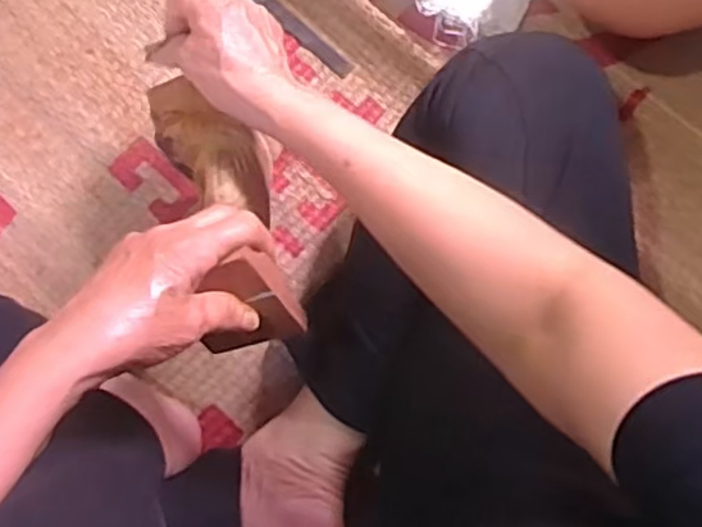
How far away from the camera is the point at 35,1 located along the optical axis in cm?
61.0

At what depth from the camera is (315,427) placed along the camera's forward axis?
58.5 centimetres

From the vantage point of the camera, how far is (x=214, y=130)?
0.525m

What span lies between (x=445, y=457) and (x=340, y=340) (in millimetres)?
104

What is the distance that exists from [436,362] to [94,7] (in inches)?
15.72

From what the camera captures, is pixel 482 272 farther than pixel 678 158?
No

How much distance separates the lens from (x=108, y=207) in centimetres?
62.2

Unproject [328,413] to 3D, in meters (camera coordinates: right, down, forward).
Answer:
(-0.019, 0.107, 0.586)

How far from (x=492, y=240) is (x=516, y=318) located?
4.3cm

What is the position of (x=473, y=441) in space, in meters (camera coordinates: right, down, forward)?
(0.077, 0.113, 0.538)

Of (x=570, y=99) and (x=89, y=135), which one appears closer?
(x=570, y=99)

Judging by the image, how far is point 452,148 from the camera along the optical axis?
20.06 inches

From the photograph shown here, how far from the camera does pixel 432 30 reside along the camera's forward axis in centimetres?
61.7

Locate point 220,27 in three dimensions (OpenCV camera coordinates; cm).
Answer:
(-8.2, -14.9, 46.6)

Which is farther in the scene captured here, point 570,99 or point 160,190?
point 160,190

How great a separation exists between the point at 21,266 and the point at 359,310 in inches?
11.25

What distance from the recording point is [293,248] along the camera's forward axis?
0.636 meters

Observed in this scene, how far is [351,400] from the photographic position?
57.9 centimetres

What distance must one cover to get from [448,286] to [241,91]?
168 mm

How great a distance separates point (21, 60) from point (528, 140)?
16.51 inches

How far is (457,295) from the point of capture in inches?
16.75

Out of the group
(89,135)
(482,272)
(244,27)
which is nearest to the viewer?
(482,272)

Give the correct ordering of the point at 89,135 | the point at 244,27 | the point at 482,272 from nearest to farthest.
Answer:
the point at 482,272 → the point at 244,27 → the point at 89,135
